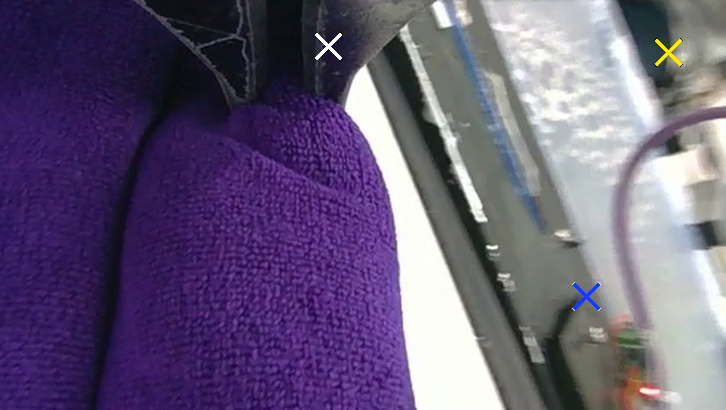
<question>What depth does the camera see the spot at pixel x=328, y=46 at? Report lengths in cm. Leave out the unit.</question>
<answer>9.5</answer>
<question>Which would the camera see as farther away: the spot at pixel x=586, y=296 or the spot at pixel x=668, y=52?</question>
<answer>spot at pixel x=668, y=52</answer>
